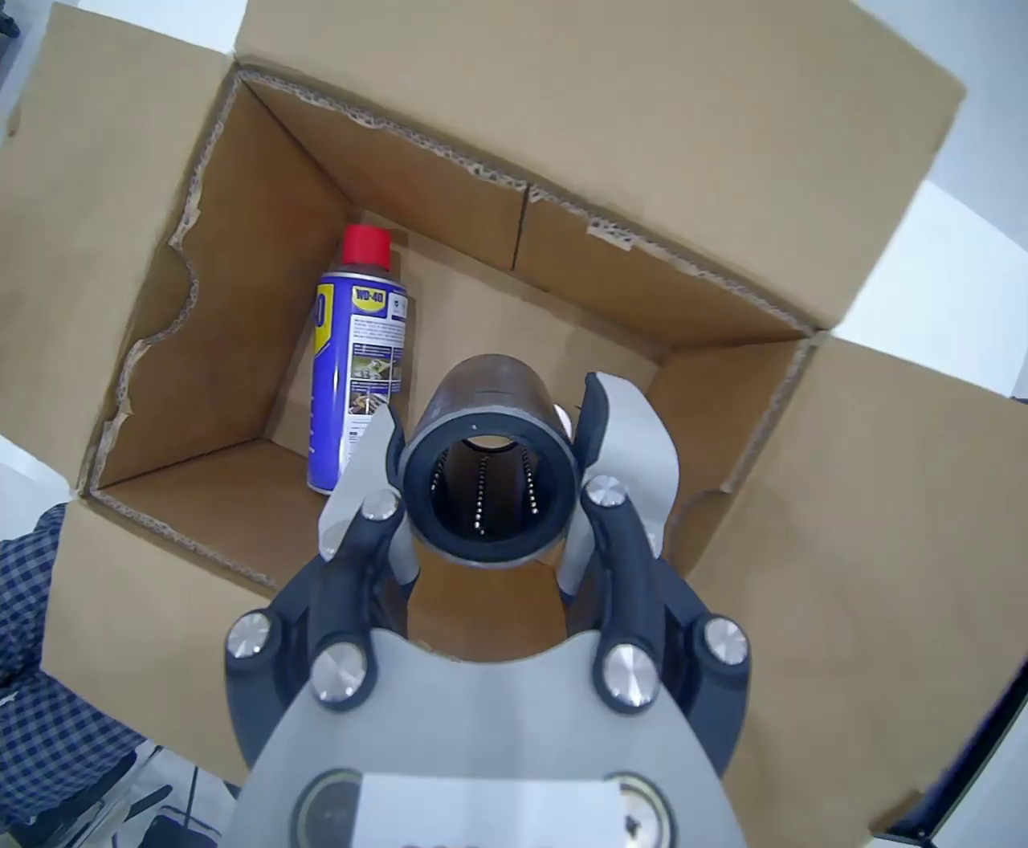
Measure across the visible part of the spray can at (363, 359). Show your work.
Real span ≈ 6.1 cm
Opposite edges: (314, 357), (401, 362)
Span in pixels = √((401 − 314)² + (362 − 357)²) = 87 px
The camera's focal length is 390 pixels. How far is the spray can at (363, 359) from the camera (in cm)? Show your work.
Depth = focal length × real span / span in pixels = 390 × 6.1 / 87 = 27.3 cm
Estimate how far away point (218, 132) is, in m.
0.17
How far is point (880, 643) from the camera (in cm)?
14.6
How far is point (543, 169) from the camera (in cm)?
16.6
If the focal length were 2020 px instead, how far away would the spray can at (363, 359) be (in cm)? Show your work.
Depth = focal length × real span / span in pixels = 2020 × 6.1 / 87 = 141.6 cm
